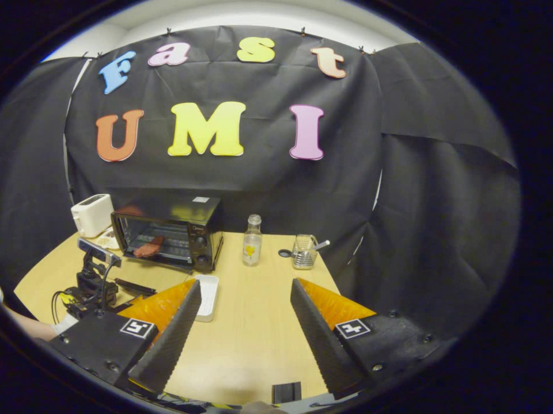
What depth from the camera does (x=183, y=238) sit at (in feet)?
1.881

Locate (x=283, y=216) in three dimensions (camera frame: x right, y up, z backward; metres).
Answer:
(0.032, -0.050, -0.870)

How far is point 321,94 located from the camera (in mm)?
691

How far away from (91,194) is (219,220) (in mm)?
818

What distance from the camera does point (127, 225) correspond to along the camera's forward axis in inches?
17.76

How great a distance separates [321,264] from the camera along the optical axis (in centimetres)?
61.1

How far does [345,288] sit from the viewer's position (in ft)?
3.363

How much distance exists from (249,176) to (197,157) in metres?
0.253

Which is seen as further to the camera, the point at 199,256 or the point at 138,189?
the point at 138,189

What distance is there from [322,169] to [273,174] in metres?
0.226

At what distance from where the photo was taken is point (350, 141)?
786 millimetres

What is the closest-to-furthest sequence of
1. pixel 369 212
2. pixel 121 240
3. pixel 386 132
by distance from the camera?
pixel 121 240, pixel 386 132, pixel 369 212

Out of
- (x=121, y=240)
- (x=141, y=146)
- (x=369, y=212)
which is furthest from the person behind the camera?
(x=369, y=212)

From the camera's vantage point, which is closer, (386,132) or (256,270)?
(256,270)

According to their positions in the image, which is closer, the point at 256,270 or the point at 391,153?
the point at 256,270

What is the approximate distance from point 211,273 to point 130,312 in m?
0.470

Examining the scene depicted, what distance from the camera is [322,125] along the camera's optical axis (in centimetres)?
74.4

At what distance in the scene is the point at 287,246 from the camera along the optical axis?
71.5 centimetres

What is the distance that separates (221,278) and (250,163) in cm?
53.6

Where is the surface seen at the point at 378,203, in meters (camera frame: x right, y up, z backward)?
(0.543, 0.023, -0.868)

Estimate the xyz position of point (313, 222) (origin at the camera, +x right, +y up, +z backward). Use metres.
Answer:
(0.186, -0.087, -0.903)

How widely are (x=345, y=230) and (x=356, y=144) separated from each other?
50.2 cm

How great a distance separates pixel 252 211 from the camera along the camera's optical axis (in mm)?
840
